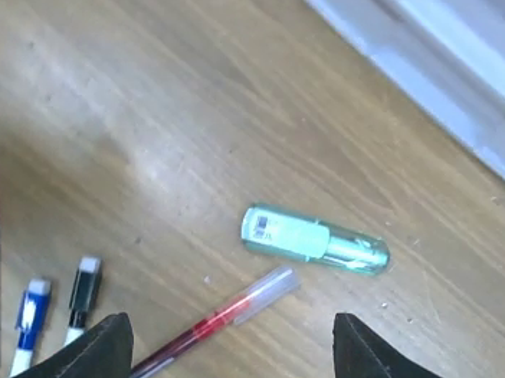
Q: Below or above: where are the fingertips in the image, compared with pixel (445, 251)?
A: The fingertips appear below pixel (445, 251) in the image.
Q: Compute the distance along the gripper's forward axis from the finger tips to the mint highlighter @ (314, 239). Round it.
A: About 13 centimetres along the axis.
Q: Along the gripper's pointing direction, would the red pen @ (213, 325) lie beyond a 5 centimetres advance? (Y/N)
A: Y
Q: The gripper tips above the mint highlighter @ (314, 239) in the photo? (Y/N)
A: N.
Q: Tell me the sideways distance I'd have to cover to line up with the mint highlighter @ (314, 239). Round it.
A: Around 4 centimetres to the right.
